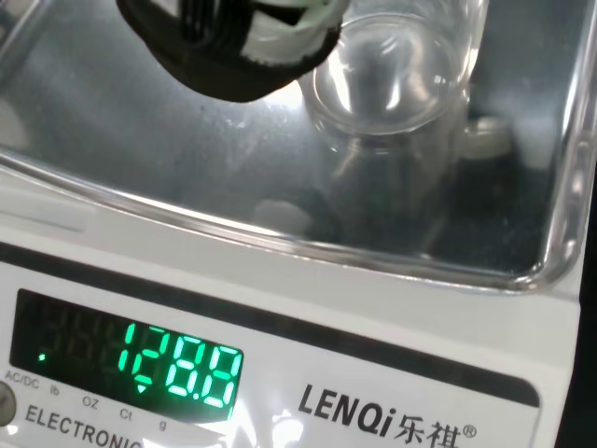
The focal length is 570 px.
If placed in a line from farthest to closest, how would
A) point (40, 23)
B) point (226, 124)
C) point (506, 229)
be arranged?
point (40, 23)
point (226, 124)
point (506, 229)

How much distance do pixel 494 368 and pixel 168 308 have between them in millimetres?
90

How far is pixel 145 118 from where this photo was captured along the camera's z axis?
0.169m

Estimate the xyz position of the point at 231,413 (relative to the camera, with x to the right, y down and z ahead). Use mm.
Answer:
(-20, 54, 162)

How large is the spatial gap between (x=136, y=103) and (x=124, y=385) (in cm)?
8.4

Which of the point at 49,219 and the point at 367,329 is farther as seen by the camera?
the point at 49,219

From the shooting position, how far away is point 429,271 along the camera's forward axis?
131mm

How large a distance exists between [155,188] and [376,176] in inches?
2.39

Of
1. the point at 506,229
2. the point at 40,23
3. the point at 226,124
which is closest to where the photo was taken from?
the point at 506,229

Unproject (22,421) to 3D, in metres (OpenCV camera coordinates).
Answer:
(-0.088, 0.062, 0.181)

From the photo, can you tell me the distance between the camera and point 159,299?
0.545ft

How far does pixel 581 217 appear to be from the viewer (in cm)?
13.7

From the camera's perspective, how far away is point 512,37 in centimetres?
16.1

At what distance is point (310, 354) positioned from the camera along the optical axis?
0.154 metres

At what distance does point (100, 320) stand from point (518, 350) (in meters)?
0.118

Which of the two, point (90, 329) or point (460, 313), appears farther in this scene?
point (90, 329)

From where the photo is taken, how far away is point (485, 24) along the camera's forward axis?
164mm

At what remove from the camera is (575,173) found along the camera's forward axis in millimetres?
141

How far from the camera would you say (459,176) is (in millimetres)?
147

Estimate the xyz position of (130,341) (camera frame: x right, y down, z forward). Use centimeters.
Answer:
(-5.1, 3.4, 17.0)

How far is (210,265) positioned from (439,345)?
66 millimetres

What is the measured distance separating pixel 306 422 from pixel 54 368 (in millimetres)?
81
